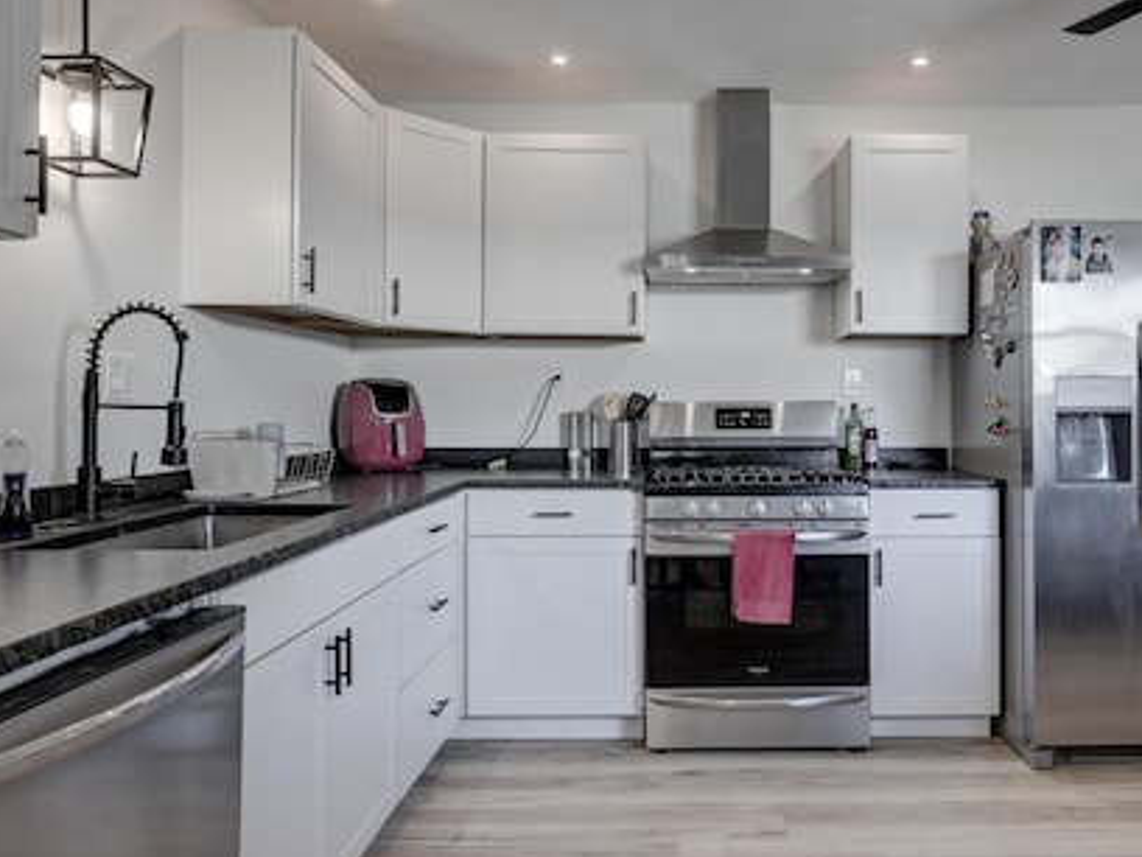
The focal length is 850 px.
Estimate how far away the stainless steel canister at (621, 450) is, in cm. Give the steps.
Endpoints: (624, 418), (622, 481)
True size ≈ 24.5 cm
Size in the image = √((624 − 622)² + (481 − 418)²) = 63 px
Depth = focal length × true size / size in the image = 850 × 24.5 / 63 = 330.6 cm
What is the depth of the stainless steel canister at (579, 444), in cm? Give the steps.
Endpoints: (576, 410), (576, 478)
True size ≈ 27.7 cm
Size in the image = 478 − 410 = 68 px
Depth = focal length × true size / size in the image = 850 × 27.7 / 68 = 346.2 cm
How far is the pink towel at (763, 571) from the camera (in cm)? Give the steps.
Endpoints: (764, 527), (762, 625)
True size ≈ 32.8 cm
Size in the image = √((764 − 762)² + (625 − 527)²) = 98 px
Depth = focal length × true size / size in the image = 850 × 32.8 / 98 = 284.5 cm
